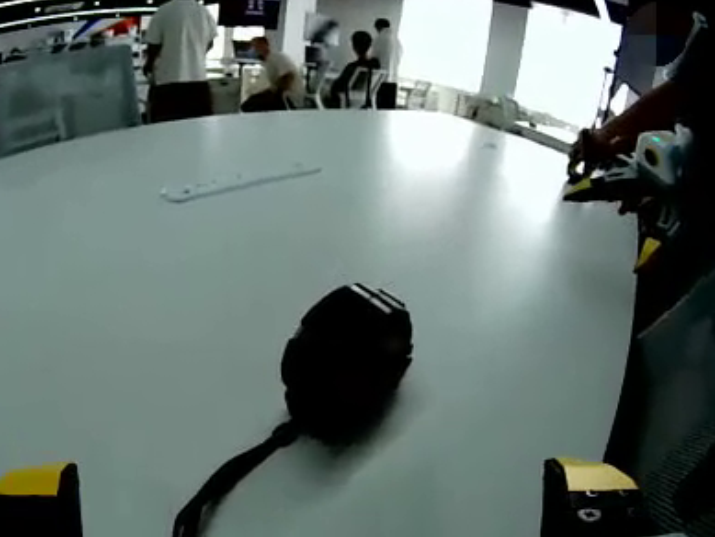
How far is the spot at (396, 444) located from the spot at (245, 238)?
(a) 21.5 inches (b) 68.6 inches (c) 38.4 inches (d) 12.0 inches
d
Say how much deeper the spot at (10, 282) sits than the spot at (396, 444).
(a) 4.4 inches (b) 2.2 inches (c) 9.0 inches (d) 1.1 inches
b
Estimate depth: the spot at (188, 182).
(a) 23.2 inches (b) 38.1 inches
a
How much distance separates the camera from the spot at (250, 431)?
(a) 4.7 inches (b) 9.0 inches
b
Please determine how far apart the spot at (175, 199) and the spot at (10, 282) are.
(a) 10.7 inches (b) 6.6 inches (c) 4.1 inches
a
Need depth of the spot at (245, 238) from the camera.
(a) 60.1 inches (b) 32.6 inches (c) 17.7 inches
c
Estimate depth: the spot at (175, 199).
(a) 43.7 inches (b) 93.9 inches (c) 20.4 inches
c
